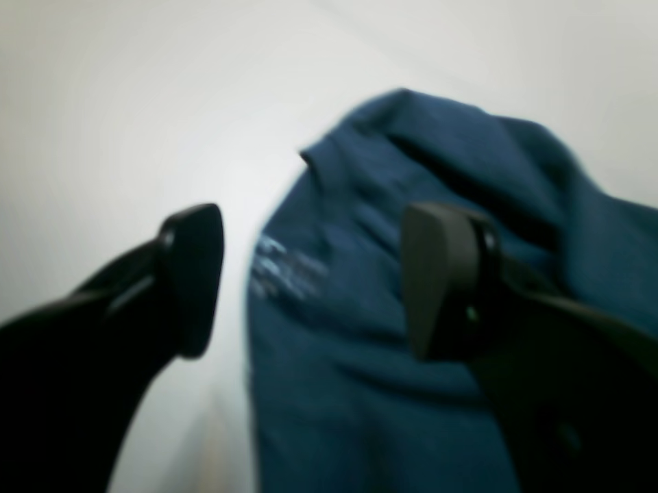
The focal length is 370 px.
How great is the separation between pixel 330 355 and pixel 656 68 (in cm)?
37.6

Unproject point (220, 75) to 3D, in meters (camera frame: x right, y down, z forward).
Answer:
(-0.083, -0.131, 0.283)

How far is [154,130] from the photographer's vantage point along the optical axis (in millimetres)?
257

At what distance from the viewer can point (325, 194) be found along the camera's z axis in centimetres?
24.8

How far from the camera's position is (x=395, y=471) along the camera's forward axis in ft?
0.612

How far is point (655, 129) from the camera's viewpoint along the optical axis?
0.300m

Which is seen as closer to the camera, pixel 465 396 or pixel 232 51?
pixel 465 396

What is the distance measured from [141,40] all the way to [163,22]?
26mm

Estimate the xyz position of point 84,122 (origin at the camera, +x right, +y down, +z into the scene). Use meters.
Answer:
(-0.171, -0.087, 0.254)

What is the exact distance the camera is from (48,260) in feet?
0.703

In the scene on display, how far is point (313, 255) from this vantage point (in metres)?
0.229

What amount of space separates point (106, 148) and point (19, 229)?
0.073 m

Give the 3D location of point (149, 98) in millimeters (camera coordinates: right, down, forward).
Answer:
(-132, -108, 268)

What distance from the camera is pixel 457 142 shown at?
265 mm

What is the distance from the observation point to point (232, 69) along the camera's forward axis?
28.7cm

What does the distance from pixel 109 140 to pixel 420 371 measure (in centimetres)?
25.0

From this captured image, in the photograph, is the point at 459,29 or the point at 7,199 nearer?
the point at 7,199

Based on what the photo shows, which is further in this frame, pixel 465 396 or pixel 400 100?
pixel 400 100

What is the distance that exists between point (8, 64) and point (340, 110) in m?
0.249

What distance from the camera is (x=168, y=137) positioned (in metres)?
0.256

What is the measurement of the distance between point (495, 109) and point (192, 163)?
231 mm
